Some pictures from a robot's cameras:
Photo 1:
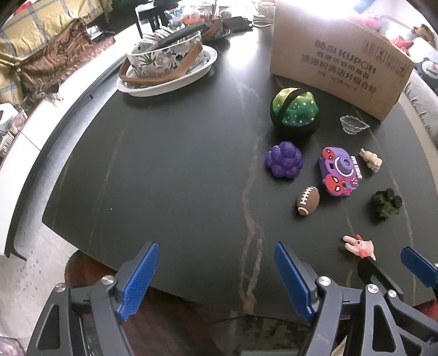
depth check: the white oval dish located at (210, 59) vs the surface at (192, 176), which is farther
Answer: white oval dish located at (210, 59)
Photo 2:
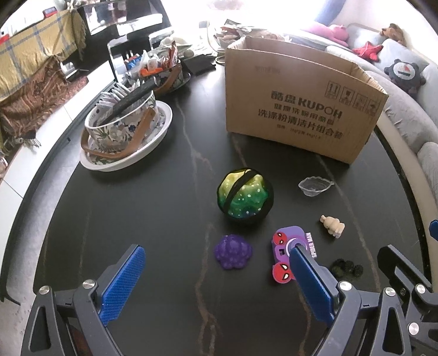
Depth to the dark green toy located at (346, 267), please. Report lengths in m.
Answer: 0.14
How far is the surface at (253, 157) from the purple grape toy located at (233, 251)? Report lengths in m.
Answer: 0.16
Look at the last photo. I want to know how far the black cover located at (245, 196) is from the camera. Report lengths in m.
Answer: 0.17
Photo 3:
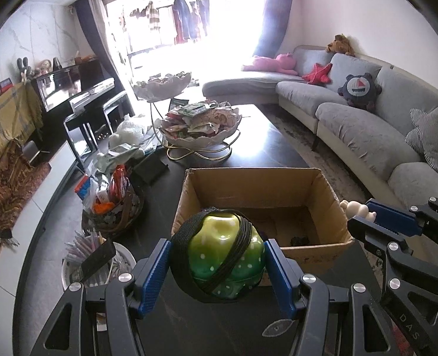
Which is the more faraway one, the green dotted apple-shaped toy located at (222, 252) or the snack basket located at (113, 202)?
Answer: snack basket
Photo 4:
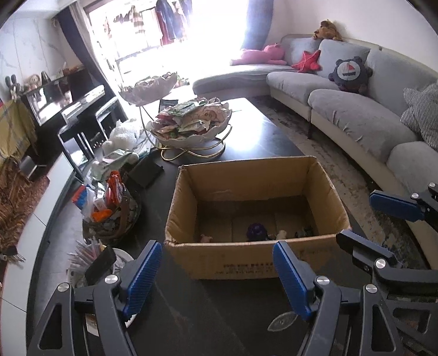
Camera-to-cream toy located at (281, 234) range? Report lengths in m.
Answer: 0.31
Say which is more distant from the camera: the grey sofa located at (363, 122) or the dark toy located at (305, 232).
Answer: grey sofa
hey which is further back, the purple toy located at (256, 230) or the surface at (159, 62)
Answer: surface at (159, 62)
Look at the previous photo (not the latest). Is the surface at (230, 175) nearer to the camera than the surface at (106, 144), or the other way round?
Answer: surface at (230, 175)
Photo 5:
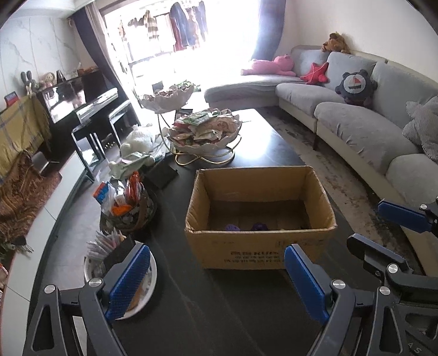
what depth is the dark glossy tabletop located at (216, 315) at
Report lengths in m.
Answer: 0.27
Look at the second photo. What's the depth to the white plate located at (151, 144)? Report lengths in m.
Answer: 0.28
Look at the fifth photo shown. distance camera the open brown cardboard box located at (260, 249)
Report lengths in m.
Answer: 0.26
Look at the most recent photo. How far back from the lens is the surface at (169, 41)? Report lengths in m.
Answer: 2.82
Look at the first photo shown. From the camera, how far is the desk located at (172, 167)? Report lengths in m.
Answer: 0.20
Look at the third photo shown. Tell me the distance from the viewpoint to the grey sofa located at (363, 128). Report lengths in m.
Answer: 0.72
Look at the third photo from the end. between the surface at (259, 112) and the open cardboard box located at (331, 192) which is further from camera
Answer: surface at (259, 112)
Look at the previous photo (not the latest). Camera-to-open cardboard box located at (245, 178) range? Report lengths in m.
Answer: 0.30
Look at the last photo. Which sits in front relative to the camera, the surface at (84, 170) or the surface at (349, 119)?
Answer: surface at (349, 119)
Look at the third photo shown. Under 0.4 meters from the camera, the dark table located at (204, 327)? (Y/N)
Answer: Y
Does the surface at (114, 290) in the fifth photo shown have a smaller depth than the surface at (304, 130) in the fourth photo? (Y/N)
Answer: Y
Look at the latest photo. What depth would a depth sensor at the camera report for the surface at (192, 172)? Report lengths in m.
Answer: 0.64
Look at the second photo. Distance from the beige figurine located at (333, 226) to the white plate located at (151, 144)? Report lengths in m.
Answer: 0.29
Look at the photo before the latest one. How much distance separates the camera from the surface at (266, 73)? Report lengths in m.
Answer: 1.58
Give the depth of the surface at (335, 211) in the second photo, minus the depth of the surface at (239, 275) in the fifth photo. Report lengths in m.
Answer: -0.12
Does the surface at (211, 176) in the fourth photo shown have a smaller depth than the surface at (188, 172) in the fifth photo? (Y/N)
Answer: Y
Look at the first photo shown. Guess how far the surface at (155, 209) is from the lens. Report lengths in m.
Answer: 0.18
